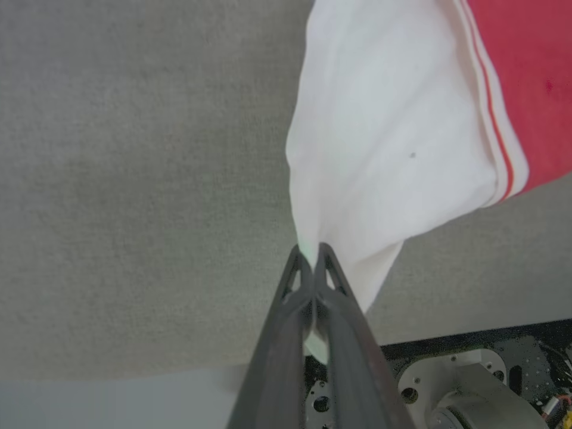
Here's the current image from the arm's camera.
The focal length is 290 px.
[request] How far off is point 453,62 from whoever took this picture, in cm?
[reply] 16.0
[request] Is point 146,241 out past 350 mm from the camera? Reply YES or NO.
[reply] NO
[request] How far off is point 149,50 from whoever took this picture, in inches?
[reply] 6.7
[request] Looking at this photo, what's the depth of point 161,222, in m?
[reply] 0.184
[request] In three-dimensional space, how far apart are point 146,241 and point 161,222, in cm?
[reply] 1.5
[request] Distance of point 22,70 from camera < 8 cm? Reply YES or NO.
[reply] NO
